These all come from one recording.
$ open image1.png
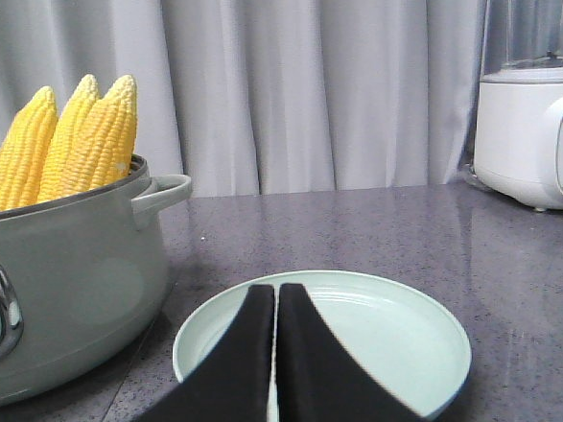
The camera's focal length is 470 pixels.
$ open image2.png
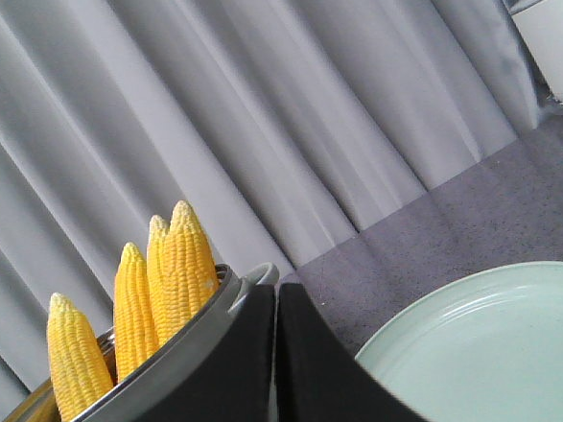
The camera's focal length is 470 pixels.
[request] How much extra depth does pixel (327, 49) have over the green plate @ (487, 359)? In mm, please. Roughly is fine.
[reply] 408 millimeters
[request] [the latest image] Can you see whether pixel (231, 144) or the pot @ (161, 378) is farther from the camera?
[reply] Pixel (231, 144)
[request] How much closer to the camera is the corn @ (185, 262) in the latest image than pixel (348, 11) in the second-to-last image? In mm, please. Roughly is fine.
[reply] 343 millimeters
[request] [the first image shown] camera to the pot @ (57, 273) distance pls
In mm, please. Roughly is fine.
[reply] 295 millimeters
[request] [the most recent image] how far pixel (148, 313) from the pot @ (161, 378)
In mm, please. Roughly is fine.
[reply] 166 millimeters
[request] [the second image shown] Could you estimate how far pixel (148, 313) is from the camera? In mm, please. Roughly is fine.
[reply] 456 millimeters
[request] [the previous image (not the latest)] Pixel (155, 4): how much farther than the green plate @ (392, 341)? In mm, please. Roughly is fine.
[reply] 362 millimeters
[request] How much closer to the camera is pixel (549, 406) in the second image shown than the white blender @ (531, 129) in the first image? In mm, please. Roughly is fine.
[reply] 338 millimeters
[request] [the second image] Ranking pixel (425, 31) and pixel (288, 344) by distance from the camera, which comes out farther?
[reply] Pixel (425, 31)
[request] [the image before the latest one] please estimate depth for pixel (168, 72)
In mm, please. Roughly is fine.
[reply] 743 millimeters
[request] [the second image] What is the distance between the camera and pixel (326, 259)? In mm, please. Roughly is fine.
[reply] 763 millimeters
